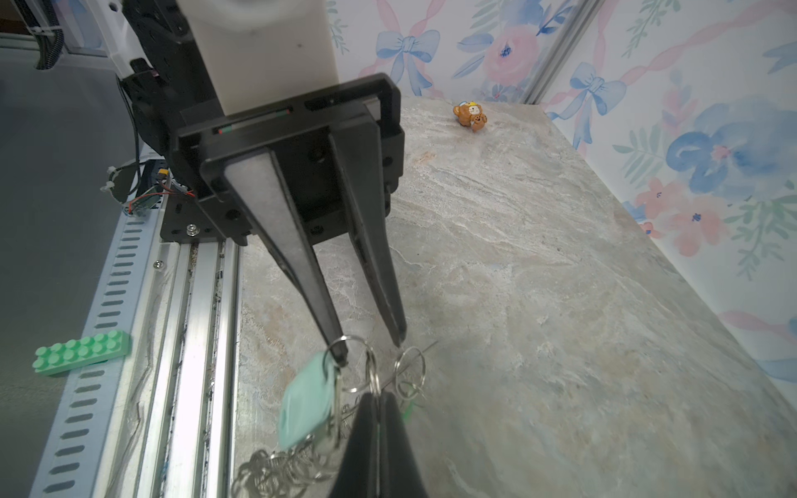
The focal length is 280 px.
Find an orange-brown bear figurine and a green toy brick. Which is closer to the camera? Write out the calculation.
Orange-brown bear figurine: at (469, 113), depth ≈ 58.7 cm
Green toy brick: at (70, 355), depth ≈ 24.4 cm
Depths: 24.4 < 58.7
Closer to the camera: green toy brick
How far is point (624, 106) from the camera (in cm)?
58.8
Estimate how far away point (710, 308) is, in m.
0.47
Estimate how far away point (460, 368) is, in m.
0.33
